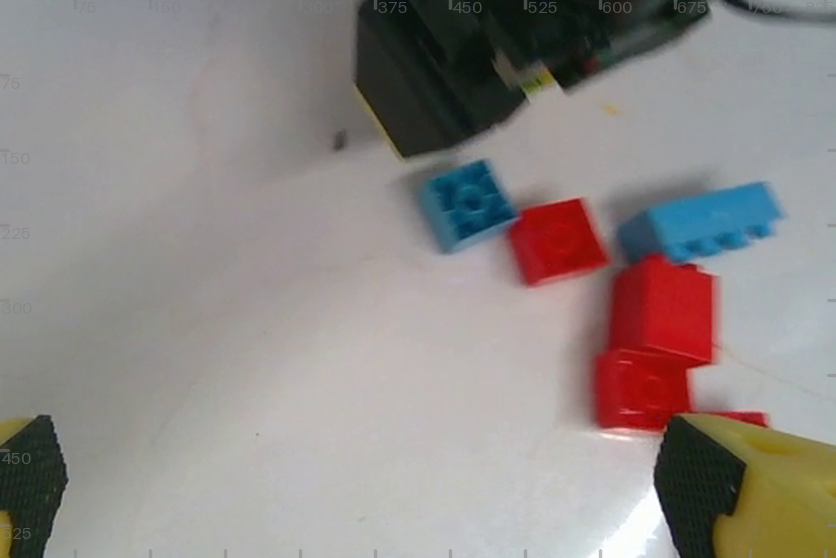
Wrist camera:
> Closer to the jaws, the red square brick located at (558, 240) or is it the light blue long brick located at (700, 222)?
red square brick
